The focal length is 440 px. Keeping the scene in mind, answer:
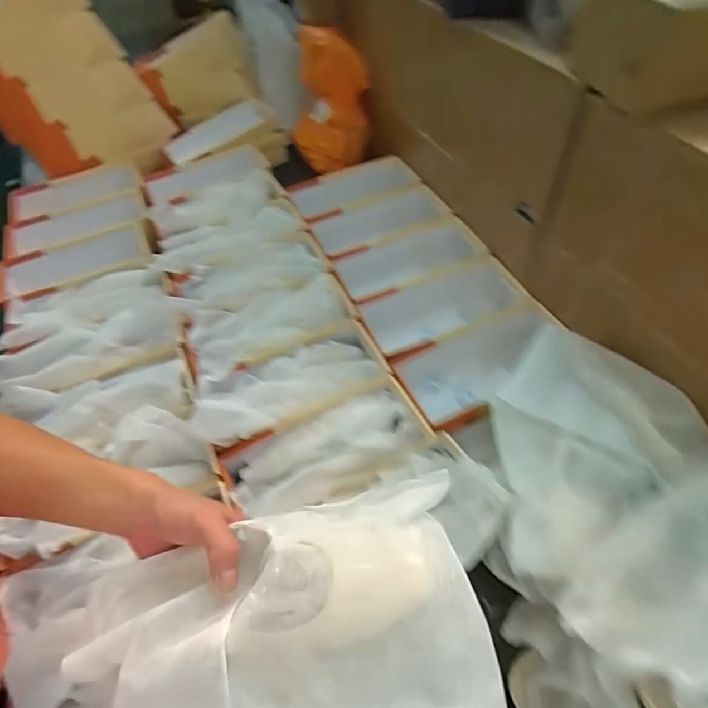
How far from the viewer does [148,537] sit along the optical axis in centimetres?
36.5

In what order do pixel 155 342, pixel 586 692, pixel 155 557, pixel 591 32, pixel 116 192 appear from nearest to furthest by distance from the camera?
1. pixel 155 557
2. pixel 586 692
3. pixel 591 32
4. pixel 155 342
5. pixel 116 192

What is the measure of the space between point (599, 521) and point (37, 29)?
1.354 meters

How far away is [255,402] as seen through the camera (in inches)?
24.59

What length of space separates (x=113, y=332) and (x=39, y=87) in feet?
2.429

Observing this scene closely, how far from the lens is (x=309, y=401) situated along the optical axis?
2.046 ft

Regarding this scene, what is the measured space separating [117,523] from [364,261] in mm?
646

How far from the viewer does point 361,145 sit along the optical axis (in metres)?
1.073

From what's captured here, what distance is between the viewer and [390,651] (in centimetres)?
30.1

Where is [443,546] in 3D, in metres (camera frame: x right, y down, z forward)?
(0.067, 0.145, 0.334)

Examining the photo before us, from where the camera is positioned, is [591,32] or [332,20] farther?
[332,20]

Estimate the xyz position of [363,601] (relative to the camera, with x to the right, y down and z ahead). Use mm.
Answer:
(7, 181, 323)

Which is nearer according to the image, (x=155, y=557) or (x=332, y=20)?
(x=155, y=557)

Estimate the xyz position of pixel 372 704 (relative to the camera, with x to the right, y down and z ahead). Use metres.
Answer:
(0.012, 0.227, 0.287)

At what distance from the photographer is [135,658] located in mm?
298

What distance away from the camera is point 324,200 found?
102.3 centimetres

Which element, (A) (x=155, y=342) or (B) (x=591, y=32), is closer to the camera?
(B) (x=591, y=32)

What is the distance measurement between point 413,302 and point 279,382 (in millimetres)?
294

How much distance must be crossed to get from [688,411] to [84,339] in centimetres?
88.3

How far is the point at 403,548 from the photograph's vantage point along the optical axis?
1.118 feet

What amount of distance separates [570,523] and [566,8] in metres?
0.603

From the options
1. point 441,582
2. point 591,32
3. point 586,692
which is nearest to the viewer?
point 441,582

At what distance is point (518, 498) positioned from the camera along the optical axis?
0.470m
